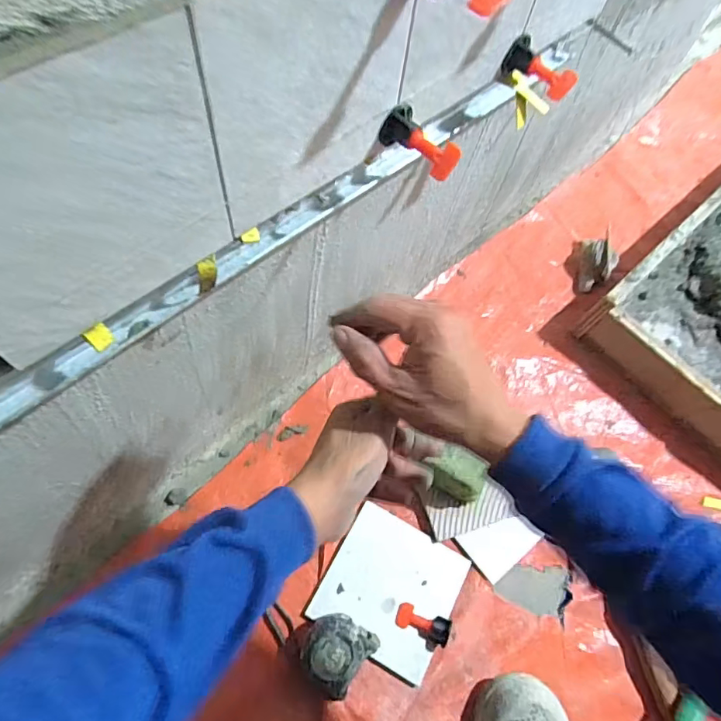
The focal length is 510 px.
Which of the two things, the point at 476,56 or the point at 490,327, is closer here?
the point at 476,56

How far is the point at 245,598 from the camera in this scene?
277mm

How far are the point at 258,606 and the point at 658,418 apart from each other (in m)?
0.677

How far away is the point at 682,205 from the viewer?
0.946 metres

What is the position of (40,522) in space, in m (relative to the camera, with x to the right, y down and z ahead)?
(-0.309, 0.157, 0.493)

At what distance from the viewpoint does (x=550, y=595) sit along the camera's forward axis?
0.621 meters

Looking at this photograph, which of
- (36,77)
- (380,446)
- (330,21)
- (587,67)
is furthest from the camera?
(587,67)

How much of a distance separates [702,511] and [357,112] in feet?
2.298

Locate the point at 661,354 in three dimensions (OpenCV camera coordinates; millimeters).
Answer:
(407, -8, 691)

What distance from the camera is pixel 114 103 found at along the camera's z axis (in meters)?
0.220

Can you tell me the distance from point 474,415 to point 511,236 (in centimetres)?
63.0

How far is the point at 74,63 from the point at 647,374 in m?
0.756

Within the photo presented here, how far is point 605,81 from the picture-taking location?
0.736 metres

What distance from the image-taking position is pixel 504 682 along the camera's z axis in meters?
0.542

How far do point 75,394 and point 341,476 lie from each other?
21.4 cm

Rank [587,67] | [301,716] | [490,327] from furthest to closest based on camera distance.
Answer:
[490,327]
[587,67]
[301,716]

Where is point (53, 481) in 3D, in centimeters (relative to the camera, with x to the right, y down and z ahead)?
(-27.4, 10.8, 45.7)

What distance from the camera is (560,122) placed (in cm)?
72.0

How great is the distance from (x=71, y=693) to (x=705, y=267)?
37.56 inches

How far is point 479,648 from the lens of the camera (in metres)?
0.594

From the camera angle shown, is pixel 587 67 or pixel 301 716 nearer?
pixel 301 716

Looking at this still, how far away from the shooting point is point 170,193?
27.6 cm

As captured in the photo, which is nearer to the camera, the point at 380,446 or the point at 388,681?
the point at 380,446
